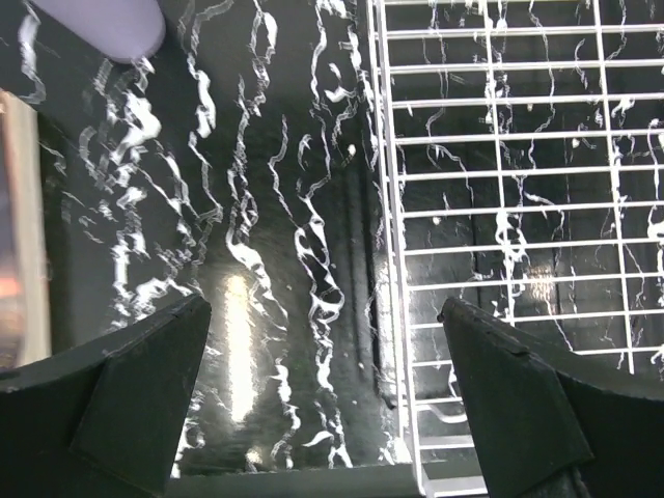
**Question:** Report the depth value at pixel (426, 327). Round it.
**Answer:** 0.33 m

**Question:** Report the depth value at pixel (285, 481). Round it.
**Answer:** 0.32 m

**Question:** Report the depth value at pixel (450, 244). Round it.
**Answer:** 0.33 m

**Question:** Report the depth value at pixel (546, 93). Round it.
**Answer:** 0.34 m

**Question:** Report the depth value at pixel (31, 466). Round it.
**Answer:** 0.06 m

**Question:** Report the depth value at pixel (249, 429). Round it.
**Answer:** 0.32 m

